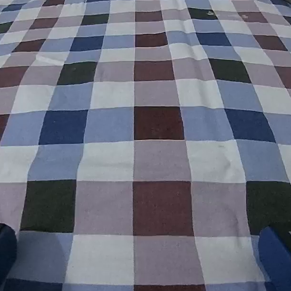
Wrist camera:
1. Quick one: depth of the checked bed sheet seen at (122,109) (inches)?
The checked bed sheet seen at (122,109) lies at roughly 6.2 in from the camera.
2. What's the z-distance of pixel (232,230) from the camera (inches)?
The camera is separated from pixel (232,230) by 4.4 in.
3. Depth estimate for pixel (99,254), please. Use inches.
The distance between the lens and pixel (99,254) is 4.1 in.
4. Pick the nearer of pixel (82,188) and pixel (29,284).
Of pixel (82,188) and pixel (29,284), the lower depth value goes to pixel (29,284).
5. What's the range from the camera to pixel (88,241) (inches)?
Along the camera's viewing axis, pixel (88,241) is 4.3 in out.
6. In this picture, how far from the camera is pixel (129,256) (inches)?
The picture puts pixel (129,256) at a depth of 4.1 in.
7. Could you estimate how far pixel (71,263) is from the camera (inches)?
The distance between the lens and pixel (71,263) is 4.0 in.
